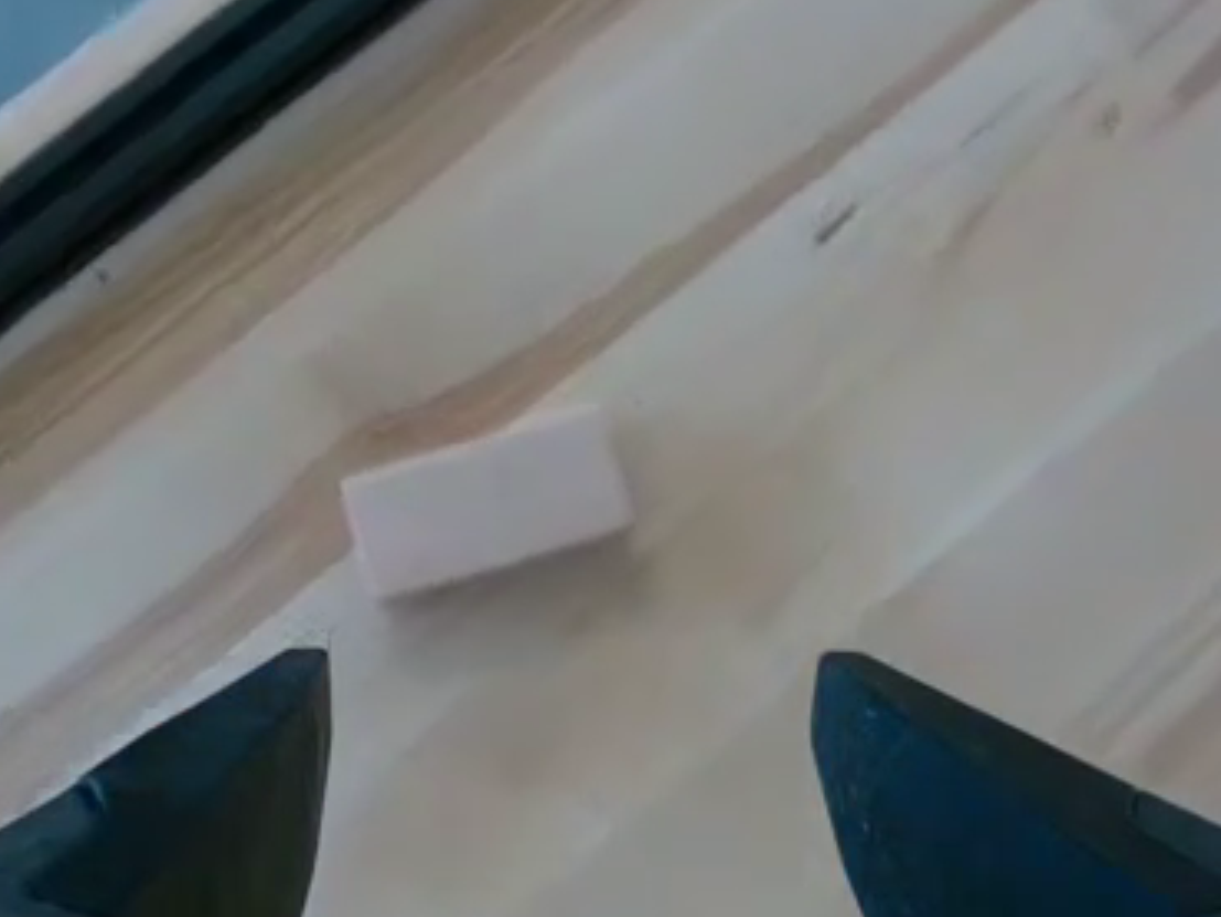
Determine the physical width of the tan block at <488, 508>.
3.0 cm.
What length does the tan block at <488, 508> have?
6.2 cm.
